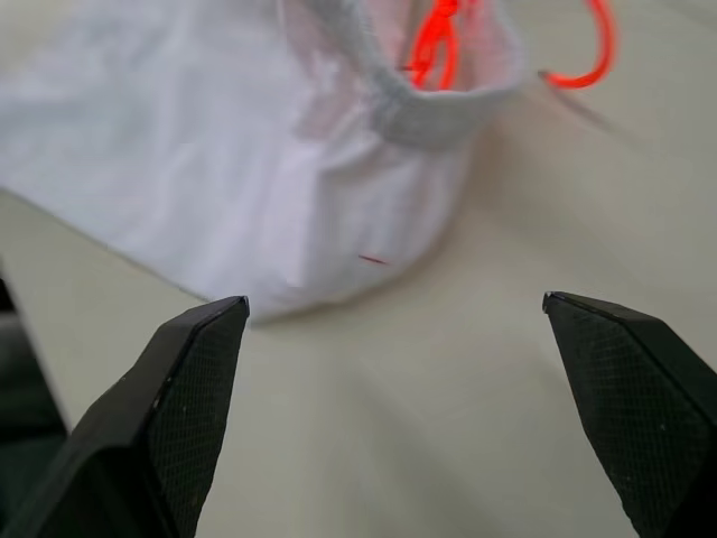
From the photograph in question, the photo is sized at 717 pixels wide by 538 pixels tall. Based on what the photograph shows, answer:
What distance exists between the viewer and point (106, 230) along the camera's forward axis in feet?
0.73

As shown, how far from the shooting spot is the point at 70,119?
258mm

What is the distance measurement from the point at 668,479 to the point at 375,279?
12.6 centimetres

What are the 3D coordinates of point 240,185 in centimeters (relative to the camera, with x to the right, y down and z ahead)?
(-5.5, -4.2, 22.0)

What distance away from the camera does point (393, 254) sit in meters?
0.18

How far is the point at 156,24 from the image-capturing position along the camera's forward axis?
0.906 feet

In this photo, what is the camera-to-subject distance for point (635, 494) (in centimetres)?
6.9

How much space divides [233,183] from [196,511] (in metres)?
0.18

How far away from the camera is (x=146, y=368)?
0.07 meters

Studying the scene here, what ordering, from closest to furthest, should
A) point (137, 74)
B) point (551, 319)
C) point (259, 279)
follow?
point (551, 319) < point (259, 279) < point (137, 74)

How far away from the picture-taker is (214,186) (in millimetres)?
225

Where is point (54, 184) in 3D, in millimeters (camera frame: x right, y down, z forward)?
(-161, -47, 239)

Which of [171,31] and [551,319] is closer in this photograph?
[551,319]

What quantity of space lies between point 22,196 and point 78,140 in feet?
0.14

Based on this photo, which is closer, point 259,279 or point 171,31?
point 259,279

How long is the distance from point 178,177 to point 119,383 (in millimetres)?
189

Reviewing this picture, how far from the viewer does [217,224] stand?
0.21 metres

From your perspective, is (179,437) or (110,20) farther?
(110,20)

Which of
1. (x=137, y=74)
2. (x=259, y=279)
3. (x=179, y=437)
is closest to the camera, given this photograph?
(x=179, y=437)

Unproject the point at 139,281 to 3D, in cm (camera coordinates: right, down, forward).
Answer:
(-10.0, 0.5, 20.9)

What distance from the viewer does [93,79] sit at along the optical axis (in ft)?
0.88

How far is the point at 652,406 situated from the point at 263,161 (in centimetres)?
19.4

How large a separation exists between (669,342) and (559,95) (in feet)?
0.59
